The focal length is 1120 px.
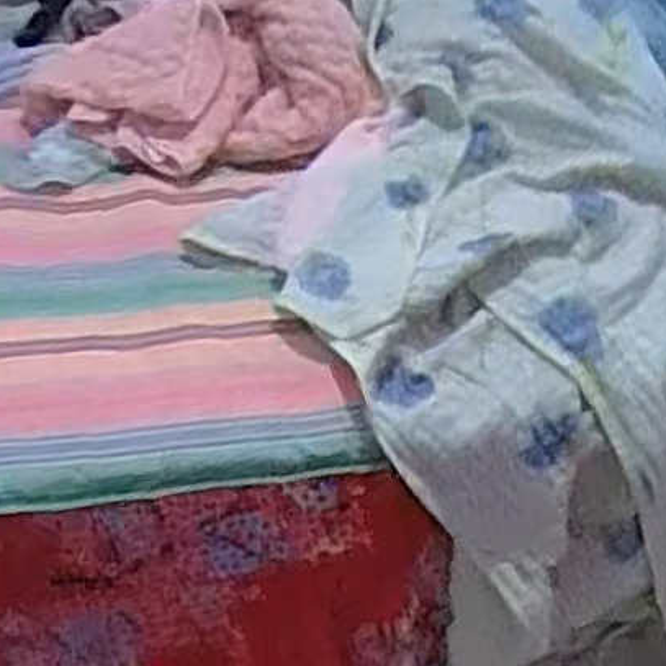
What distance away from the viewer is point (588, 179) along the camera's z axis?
1248 mm

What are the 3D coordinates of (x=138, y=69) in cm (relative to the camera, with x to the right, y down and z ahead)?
(-23.7, -32.1, 140.8)

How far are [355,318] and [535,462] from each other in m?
0.24

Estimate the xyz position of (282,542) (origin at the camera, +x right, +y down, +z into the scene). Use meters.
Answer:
(-0.052, 0.215, 1.139)

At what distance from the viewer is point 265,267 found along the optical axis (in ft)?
3.91

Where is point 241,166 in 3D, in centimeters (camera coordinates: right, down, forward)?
(-11.2, -20.4, 140.1)

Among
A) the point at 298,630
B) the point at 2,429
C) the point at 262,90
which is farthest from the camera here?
the point at 262,90

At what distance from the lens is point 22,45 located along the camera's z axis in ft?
4.94

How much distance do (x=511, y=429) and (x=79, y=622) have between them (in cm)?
48.4

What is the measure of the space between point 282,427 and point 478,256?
0.29m

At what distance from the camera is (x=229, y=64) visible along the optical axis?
139.1 cm

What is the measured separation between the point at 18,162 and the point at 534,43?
615 mm

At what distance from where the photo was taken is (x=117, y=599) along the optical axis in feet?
3.73

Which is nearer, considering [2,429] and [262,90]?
[2,429]

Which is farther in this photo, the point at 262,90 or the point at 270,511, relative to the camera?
the point at 262,90

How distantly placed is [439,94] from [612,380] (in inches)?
16.75

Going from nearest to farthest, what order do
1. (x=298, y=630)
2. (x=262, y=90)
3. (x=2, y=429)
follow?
1. (x=2, y=429)
2. (x=298, y=630)
3. (x=262, y=90)

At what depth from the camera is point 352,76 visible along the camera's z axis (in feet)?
4.54

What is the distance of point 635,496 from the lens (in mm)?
1156

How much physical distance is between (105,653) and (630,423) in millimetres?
603

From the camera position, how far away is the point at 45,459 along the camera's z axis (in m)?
1.03

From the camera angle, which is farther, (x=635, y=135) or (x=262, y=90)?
(x=262, y=90)

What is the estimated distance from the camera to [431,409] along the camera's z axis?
3.630 ft
